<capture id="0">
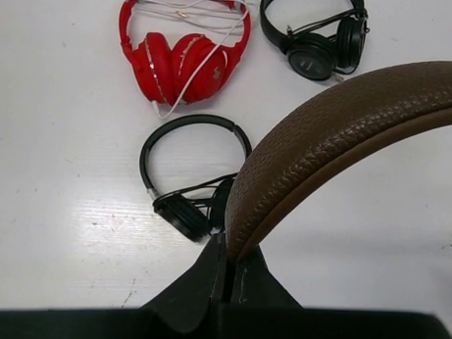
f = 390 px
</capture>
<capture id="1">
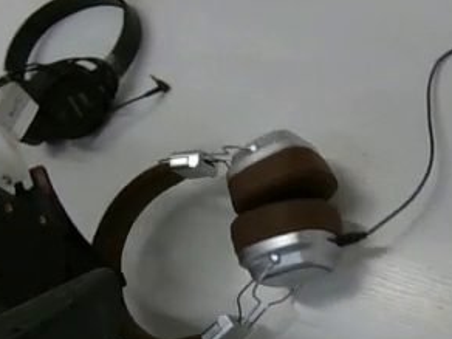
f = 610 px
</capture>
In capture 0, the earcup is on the right.
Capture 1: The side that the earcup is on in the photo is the right.
